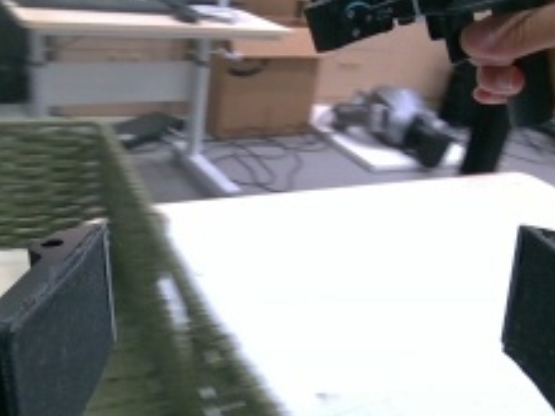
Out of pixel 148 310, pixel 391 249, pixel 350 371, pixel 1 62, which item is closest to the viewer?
pixel 148 310

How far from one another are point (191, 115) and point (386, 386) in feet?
6.142

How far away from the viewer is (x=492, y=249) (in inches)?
22.94

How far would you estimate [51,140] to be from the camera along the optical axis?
398 mm

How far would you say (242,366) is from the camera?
0.199 meters

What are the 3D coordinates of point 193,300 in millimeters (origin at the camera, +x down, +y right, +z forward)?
(40, -36, 232)

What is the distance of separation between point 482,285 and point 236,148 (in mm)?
2137

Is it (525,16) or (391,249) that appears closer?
(525,16)

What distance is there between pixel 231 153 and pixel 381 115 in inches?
30.93

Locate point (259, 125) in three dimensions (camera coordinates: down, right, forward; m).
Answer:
(-0.402, -0.091, 2.719)

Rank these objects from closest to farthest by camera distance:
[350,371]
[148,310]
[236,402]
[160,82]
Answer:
[236,402] < [148,310] < [350,371] < [160,82]

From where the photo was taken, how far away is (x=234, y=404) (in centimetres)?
20.9

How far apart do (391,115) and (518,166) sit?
82.2 centimetres

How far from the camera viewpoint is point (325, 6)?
0.278 m

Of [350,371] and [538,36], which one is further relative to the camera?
[350,371]

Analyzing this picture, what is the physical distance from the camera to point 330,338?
41.1cm

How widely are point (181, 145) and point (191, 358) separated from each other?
213.3 centimetres

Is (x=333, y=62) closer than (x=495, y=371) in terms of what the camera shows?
No

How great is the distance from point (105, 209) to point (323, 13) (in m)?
0.235

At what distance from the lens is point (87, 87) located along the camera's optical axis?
190.8 centimetres

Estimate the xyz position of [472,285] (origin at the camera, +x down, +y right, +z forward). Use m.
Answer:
(0.071, 0.179, 0.510)

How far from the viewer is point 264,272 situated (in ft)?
1.568

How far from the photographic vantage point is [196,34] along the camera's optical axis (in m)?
1.572
